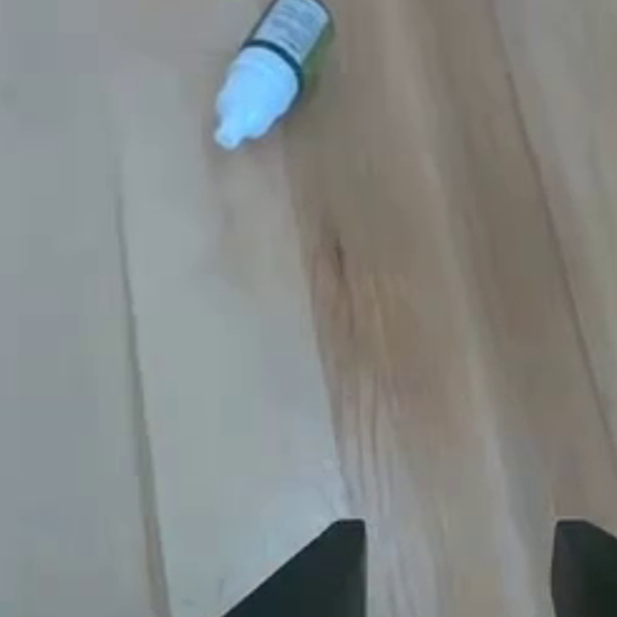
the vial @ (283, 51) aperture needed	18 mm
